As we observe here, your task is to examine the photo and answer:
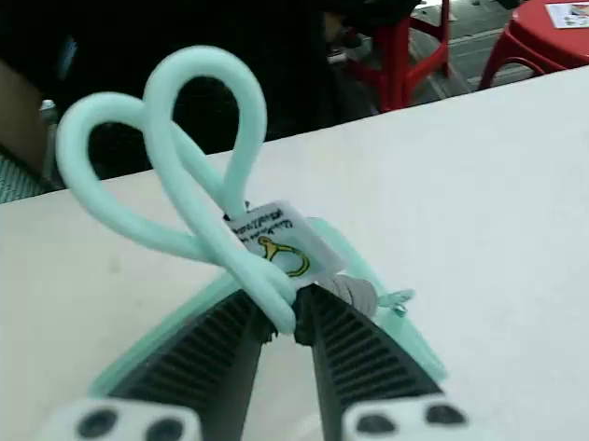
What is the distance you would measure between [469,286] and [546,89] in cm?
21.2

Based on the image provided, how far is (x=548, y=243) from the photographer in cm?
29.6

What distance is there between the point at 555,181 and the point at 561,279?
0.278ft

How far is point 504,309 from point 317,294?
201 millimetres

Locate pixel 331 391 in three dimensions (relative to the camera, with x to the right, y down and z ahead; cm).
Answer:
(0.8, 3.7, 9.1)

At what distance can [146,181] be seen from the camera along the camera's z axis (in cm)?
40.7

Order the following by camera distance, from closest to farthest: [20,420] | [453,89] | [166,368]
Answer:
[166,368]
[20,420]
[453,89]

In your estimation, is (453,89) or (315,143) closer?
(315,143)

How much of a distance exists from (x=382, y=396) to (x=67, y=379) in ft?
0.962

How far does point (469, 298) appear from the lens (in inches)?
11.20

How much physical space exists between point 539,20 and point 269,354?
0.965m

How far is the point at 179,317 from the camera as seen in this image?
1.037 feet

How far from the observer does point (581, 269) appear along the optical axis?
0.281 m

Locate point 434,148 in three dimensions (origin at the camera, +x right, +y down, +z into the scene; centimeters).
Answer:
(12.1, -6.2, 36.2)

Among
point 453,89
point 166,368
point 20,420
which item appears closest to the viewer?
point 166,368

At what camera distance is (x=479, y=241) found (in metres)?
0.307

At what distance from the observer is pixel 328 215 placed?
0.344 meters

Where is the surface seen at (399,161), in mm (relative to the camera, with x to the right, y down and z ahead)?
(91, -51, 361)

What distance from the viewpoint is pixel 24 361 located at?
1.045 ft

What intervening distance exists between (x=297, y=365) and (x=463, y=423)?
0.218 m

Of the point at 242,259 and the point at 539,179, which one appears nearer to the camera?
the point at 242,259

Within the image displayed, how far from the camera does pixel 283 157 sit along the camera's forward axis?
387 mm

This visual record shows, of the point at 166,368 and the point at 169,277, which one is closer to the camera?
the point at 166,368
